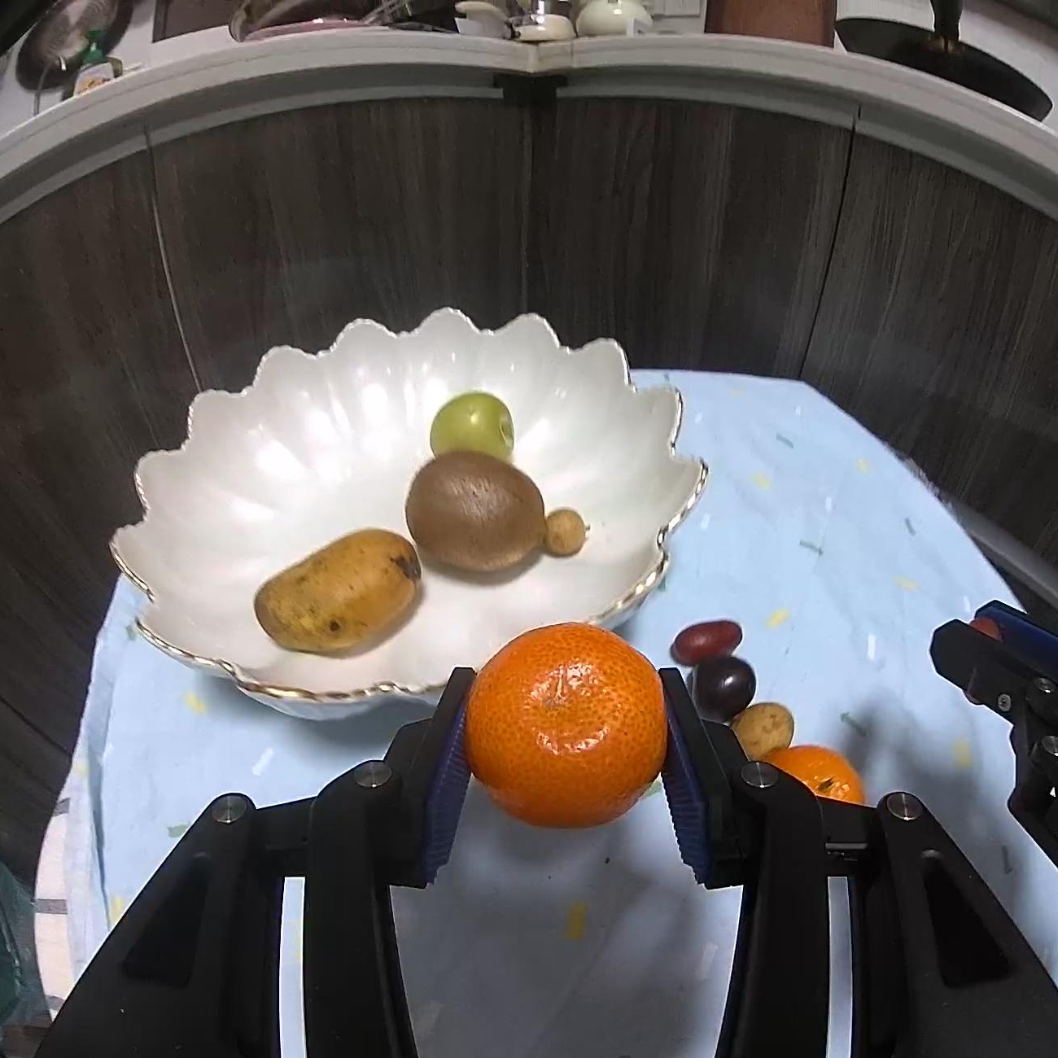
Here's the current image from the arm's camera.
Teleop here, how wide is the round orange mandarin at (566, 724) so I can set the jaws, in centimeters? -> 4.0 cm.
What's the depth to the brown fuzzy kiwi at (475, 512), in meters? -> 0.207 m.
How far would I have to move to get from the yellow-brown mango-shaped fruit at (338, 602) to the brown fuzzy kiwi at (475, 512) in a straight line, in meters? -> 0.068 m.
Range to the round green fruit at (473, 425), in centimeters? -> 25.6 cm.
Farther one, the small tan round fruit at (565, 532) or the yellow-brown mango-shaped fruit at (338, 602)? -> The small tan round fruit.
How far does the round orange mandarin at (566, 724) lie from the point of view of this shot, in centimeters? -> 8.8 cm.
